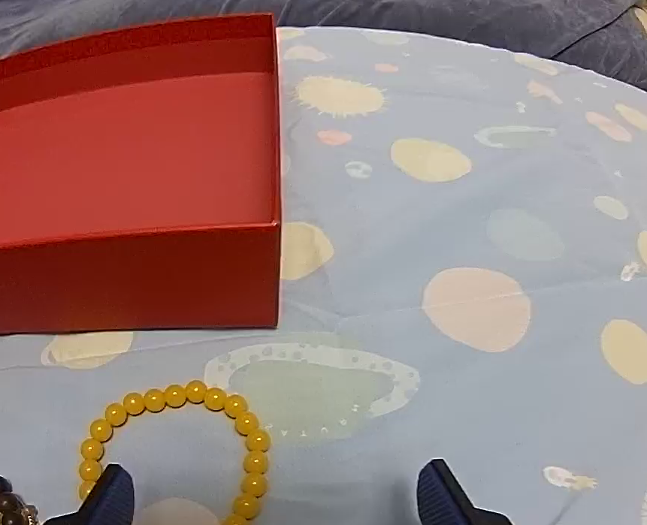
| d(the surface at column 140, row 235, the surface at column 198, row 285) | 2.8 cm |
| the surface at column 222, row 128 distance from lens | 26.9 cm |
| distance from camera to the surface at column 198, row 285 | 14.9 cm |
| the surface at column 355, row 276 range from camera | 19.2 cm |
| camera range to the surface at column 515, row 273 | 20.1 cm |
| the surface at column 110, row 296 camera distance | 14.9 cm |
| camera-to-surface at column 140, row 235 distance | 13.0 cm |
